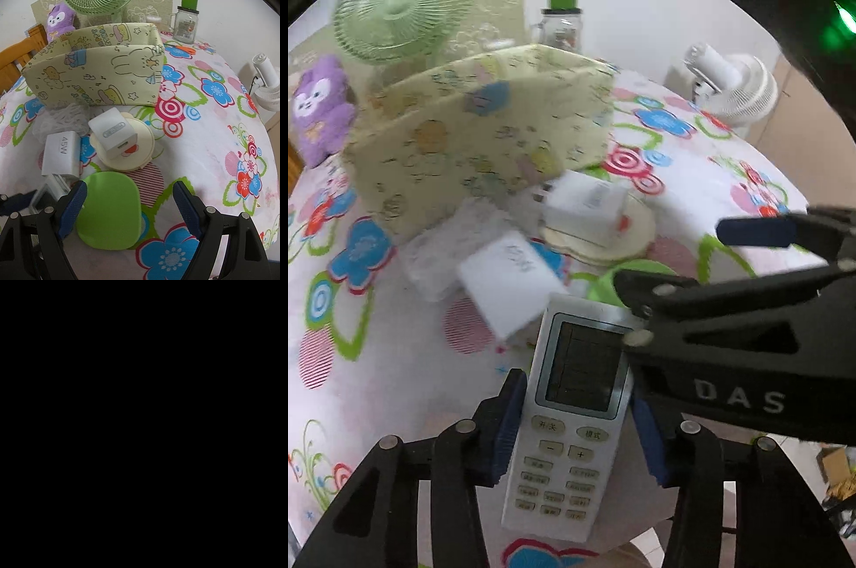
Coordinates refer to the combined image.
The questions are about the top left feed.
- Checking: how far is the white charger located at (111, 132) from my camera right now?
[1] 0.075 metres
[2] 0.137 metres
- 2
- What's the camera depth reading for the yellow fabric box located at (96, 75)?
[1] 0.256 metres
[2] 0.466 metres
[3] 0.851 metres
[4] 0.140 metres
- 4
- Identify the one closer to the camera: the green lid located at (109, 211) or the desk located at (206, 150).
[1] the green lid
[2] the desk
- 1
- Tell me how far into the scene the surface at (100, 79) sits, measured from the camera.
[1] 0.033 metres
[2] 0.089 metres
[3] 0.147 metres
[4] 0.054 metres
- 3
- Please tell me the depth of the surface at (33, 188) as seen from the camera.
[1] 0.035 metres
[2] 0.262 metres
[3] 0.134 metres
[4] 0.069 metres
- 3
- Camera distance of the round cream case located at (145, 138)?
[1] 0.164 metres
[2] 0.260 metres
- 1
